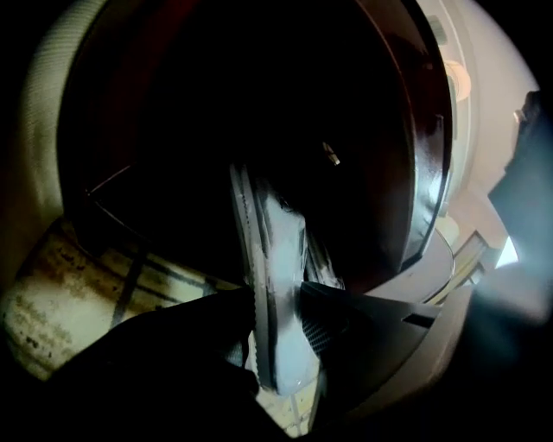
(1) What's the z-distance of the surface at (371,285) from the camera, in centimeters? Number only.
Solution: 24.5
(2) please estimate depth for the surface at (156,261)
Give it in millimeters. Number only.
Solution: 162
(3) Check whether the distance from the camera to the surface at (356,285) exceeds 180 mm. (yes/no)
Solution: Yes.
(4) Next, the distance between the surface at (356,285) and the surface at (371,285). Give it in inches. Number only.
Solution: 1.5
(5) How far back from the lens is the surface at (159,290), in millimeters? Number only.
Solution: 142
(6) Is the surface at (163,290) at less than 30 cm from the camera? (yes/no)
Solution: Yes.
